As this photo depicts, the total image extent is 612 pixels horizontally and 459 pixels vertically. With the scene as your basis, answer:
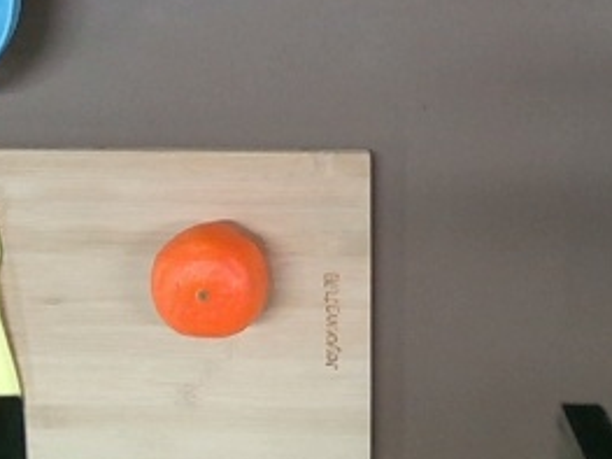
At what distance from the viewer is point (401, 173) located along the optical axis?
61.5cm

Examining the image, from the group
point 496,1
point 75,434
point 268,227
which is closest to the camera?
point 496,1

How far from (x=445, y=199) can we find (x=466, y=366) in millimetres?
122

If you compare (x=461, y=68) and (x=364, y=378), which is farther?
(x=364, y=378)

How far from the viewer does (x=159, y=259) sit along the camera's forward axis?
23.42 inches

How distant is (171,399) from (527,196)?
287 mm

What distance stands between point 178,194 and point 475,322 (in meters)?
0.225

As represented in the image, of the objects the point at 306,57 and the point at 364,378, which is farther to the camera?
the point at 364,378

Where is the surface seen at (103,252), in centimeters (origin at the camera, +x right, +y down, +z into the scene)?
(-13.9, 1.4, 63.6)

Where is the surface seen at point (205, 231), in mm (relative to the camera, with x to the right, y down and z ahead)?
(-65, 0, 598)

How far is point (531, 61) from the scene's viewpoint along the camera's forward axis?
58.7 cm

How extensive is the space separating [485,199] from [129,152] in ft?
0.801

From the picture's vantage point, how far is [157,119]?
24.40 inches

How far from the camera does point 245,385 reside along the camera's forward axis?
2.147 feet

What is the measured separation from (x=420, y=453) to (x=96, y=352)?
241 mm

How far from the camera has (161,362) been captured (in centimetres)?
65.5

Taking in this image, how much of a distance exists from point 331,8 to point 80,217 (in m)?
0.224

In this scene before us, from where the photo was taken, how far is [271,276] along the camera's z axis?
630 mm

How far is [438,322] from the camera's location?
64.1 cm

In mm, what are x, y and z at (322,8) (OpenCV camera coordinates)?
(11, -148, 589)

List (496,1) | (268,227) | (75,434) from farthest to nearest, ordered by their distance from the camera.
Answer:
(75,434)
(268,227)
(496,1)

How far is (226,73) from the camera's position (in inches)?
23.90
